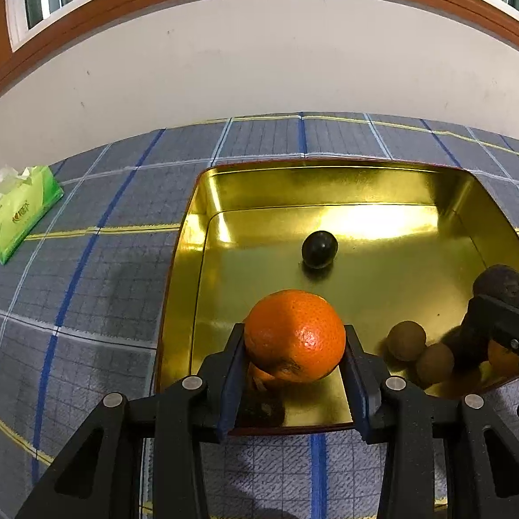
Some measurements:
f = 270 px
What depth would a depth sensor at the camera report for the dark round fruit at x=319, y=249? 183mm
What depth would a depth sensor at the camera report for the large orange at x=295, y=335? 91mm
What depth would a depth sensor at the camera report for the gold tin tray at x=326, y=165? 204mm
